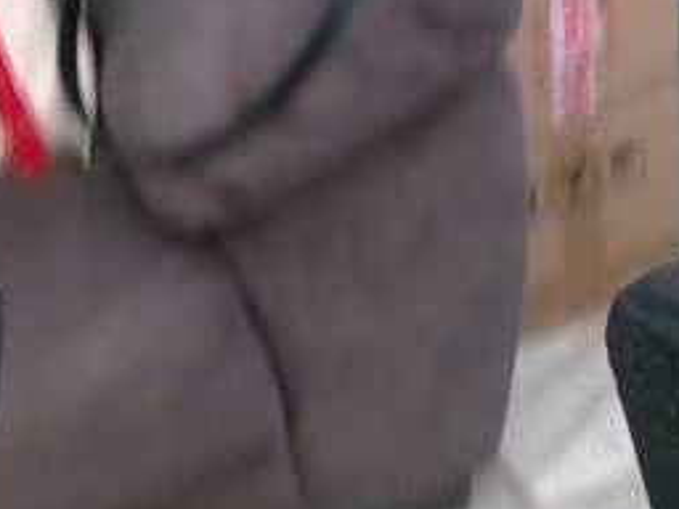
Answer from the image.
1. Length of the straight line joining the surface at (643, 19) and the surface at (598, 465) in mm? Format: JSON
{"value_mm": 426}
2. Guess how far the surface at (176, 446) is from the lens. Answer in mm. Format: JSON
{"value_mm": 784}
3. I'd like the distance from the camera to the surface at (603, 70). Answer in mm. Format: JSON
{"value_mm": 1042}
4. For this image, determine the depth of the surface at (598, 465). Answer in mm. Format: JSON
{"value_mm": 1061}
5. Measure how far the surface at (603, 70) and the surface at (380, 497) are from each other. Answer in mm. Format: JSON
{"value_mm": 454}
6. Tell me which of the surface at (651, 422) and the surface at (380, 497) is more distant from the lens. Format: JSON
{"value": "surface at (380, 497)"}
